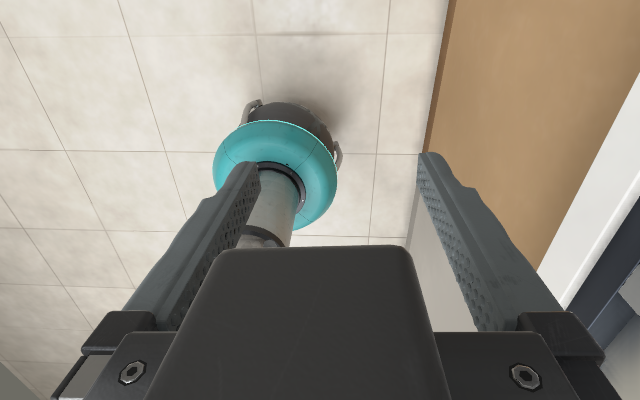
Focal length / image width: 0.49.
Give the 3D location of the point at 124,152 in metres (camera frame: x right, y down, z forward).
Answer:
(-0.791, -0.192, 1.315)

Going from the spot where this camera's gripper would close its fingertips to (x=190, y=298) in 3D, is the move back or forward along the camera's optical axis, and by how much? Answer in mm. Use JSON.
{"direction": "back", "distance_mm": 75}

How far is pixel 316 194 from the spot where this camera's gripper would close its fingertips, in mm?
733

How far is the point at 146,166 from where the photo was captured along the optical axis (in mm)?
1347

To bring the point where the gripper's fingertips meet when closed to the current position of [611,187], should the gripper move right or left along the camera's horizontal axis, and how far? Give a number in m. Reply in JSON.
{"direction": "right", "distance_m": 0.253}

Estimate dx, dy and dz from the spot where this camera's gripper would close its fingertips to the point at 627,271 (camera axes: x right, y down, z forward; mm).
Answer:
(261, 77, 117)

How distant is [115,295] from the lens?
1849mm

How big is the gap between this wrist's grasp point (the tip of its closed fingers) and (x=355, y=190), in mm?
1196

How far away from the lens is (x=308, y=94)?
1.14 m

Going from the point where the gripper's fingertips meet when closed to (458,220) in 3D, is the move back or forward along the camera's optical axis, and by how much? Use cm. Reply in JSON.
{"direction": "back", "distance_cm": 5.9}

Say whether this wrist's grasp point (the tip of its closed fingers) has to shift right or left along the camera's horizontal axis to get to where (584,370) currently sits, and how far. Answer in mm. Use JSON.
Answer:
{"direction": "right", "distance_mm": 43}

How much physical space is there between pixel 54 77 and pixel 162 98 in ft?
1.25

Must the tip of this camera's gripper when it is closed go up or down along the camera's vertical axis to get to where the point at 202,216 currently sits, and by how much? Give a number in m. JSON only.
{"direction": "down", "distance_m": 0.021}

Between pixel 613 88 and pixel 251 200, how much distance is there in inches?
17.73

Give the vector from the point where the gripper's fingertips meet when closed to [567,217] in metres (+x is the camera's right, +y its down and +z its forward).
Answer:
(0.255, 0.033, 0.179)

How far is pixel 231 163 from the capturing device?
0.86 meters

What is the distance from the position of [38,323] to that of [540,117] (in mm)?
2782

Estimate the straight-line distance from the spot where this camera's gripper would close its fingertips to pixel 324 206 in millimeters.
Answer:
766

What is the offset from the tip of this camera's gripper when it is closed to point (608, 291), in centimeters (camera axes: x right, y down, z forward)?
(26.2, 10.0, 13.7)

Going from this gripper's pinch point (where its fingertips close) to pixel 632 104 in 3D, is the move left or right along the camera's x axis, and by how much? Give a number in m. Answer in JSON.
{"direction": "right", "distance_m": 0.253}
